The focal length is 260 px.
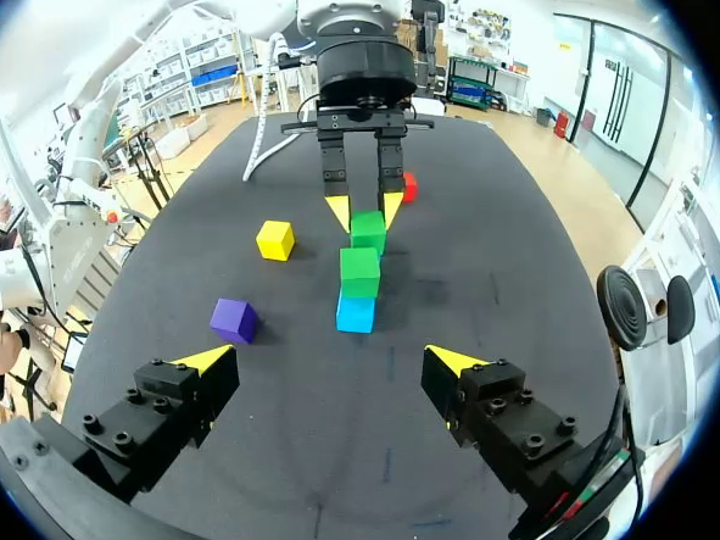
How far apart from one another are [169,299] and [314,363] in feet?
0.615

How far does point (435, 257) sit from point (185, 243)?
320 millimetres

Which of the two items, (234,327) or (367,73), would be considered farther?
(234,327)

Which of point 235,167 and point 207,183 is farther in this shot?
point 235,167

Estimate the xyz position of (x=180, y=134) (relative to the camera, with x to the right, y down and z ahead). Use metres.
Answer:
(-2.032, -1.554, 2.125)

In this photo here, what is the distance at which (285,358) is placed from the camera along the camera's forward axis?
20.8cm

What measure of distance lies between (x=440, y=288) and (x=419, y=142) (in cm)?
34.2

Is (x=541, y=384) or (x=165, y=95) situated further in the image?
(x=165, y=95)

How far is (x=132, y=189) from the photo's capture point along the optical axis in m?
1.799

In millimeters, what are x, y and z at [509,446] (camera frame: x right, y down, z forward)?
(36, 41, 41)

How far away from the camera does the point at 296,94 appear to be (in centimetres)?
296.8

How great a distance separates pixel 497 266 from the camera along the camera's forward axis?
273 mm

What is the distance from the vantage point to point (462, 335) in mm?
223

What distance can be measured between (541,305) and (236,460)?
13.20 inches

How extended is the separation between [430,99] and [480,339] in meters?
2.536

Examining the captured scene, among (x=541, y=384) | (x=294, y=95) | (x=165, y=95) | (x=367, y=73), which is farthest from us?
(x=294, y=95)

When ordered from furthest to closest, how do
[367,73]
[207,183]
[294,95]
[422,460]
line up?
[294,95]
[207,183]
[422,460]
[367,73]

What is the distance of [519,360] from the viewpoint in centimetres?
20.4

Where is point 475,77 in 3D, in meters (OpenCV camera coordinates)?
(1.897, -2.953, 2.885)

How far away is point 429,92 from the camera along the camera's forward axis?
6.553 feet

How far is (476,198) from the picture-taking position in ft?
1.150

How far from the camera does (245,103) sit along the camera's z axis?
3.123 metres

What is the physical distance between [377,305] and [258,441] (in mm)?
163
